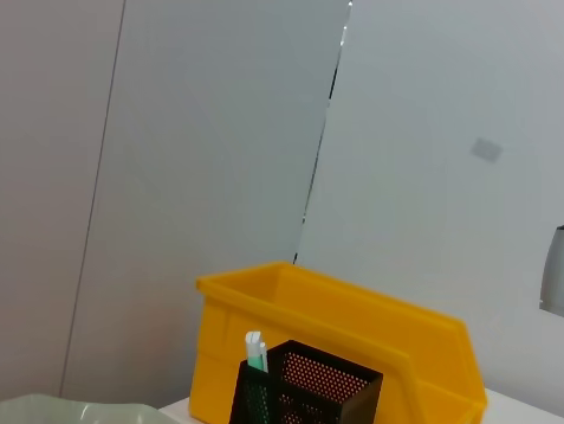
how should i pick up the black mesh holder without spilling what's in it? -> keep it upright and lift gently
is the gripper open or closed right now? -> i can't tell, since the gripper's jaws aren't clearly visible in this photo.
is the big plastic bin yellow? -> yes, it is
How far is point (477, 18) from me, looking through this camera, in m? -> That's 0.820 m.
